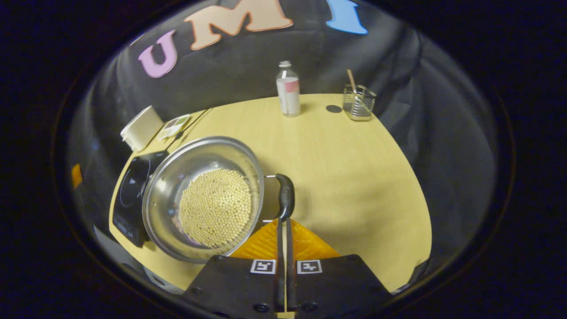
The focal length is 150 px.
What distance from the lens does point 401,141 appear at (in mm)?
577

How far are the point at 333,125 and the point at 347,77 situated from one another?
28.7 centimetres

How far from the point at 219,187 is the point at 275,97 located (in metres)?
0.458

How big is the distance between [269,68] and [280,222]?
54.0 centimetres

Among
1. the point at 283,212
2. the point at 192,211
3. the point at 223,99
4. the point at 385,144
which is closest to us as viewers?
the point at 283,212

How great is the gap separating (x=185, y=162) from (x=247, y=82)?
40.8 centimetres

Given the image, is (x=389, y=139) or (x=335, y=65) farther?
(x=335, y=65)

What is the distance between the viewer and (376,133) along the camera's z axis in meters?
0.343

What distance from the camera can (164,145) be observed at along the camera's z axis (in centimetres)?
41.5

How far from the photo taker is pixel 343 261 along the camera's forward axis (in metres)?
0.060

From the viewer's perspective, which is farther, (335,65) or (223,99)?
(223,99)

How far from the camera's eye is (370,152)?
0.302 metres

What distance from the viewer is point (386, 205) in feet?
0.699

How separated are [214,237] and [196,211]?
7.7 cm

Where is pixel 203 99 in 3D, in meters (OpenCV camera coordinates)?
(-0.352, -0.319, 0.492)

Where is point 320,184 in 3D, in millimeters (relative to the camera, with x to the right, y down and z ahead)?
(68, 47, 262)

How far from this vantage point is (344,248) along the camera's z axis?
17.7cm

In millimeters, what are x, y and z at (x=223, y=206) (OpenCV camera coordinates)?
(-119, 95, 247)

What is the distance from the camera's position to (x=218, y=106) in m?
0.542

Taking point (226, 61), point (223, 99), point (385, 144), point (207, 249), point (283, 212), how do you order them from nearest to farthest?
point (283, 212)
point (207, 249)
point (385, 144)
point (226, 61)
point (223, 99)

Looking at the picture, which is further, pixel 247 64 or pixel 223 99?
pixel 223 99

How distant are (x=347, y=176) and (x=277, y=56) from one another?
0.486m

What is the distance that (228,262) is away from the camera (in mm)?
59
